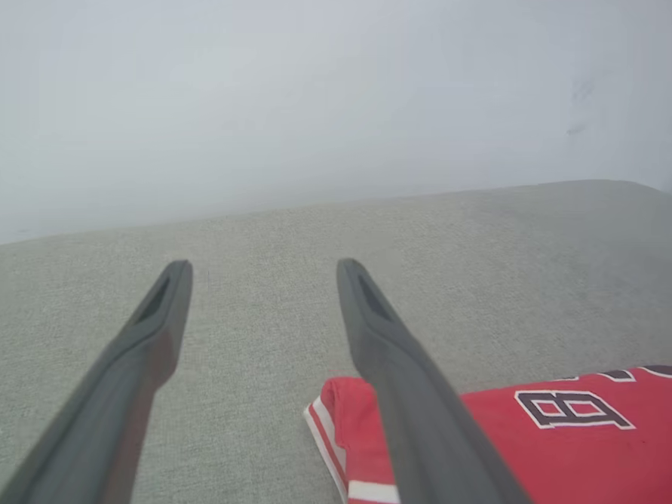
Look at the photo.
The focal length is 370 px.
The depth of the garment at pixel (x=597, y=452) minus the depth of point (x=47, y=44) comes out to -18.1 centimeters.
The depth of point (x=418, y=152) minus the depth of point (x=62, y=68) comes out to 27.3 centimeters.
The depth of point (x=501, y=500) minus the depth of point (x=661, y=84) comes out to -78.3 centimeters.
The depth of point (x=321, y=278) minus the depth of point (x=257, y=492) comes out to 15.3 centimeters.
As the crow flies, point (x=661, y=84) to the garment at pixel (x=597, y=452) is 91.7 centimeters.
